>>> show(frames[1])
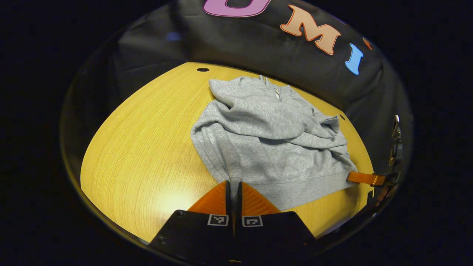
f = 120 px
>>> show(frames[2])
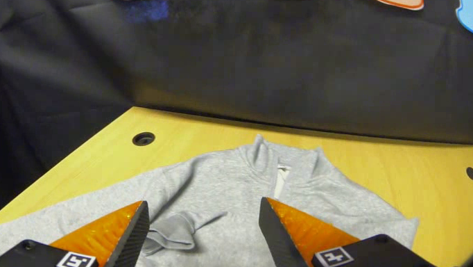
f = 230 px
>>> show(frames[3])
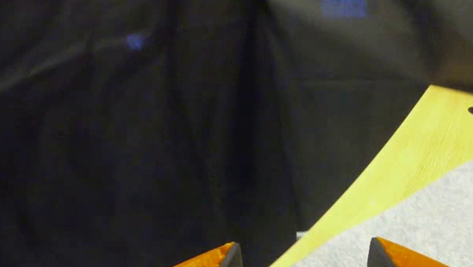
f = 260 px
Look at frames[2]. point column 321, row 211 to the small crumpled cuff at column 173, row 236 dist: 22 centimetres
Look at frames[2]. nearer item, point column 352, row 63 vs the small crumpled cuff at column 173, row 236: The small crumpled cuff at column 173, row 236
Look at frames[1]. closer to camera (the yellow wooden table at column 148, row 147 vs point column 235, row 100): The yellow wooden table at column 148, row 147
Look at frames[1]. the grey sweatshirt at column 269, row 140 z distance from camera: 20 centimetres
